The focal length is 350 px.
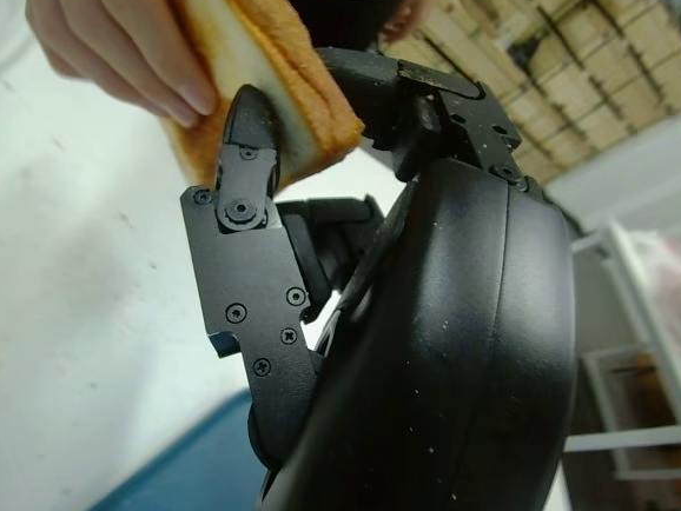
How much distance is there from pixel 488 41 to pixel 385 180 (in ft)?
7.221

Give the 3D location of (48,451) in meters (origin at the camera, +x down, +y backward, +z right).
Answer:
(0.097, -0.169, -0.145)

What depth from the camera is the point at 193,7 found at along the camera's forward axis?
0.323 ft

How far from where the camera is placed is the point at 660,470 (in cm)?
173.0

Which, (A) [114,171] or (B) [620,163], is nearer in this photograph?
(A) [114,171]

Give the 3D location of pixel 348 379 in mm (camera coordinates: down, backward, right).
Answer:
(20, -57, 1)

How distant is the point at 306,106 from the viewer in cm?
8.8

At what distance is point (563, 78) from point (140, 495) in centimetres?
279.4

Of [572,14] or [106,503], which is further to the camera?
[572,14]

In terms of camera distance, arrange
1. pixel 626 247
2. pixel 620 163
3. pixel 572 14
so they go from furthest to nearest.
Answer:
pixel 620 163 > pixel 572 14 > pixel 626 247

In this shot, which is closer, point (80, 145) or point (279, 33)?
point (279, 33)

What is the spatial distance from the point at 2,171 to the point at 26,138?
0.096 feet

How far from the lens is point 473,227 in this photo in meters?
0.066

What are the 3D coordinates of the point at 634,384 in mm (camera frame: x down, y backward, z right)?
(698, -1998, 1593)

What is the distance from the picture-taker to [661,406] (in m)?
1.907

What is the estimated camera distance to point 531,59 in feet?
7.114

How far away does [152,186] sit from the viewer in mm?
259

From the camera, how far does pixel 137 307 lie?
0.222 metres

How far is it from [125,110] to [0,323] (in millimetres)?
178

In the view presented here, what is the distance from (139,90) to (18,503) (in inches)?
7.60

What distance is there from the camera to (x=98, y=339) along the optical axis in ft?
0.662

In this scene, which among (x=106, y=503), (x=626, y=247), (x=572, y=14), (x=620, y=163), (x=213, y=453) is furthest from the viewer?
(x=620, y=163)

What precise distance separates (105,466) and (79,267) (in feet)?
0.371
